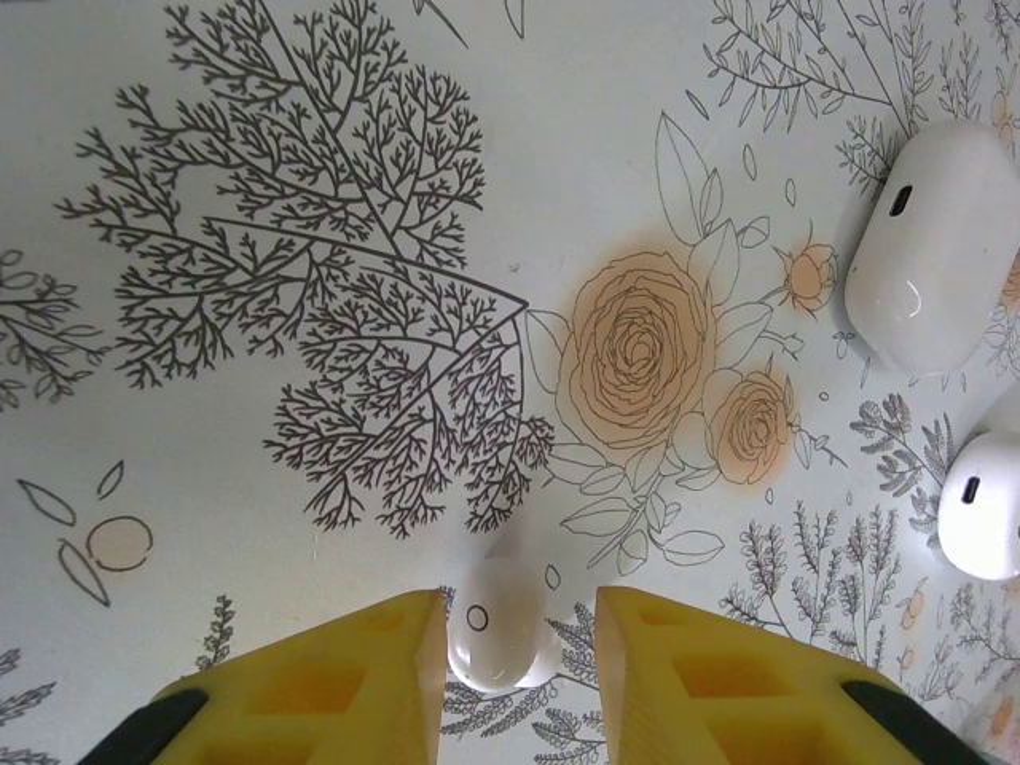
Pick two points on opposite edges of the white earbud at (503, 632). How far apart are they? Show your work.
True size ≈ 2.2 cm
Edges: (500, 558), (507, 692)
Size in pixels = sqrt((507 - 500)^2 + (692 - 558)^2) = 134 px
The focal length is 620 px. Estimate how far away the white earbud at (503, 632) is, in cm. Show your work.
Depth = focal length * true size / size in pixels = 620 * 2.2 / 134 = 10.2 cm
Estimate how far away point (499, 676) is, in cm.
10.2
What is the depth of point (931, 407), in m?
0.192
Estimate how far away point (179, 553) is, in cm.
8.3
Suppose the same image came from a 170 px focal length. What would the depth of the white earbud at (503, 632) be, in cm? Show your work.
Depth = focal length * true size / size in pixels = 170 * 2.2 / 134 = 2.8 cm
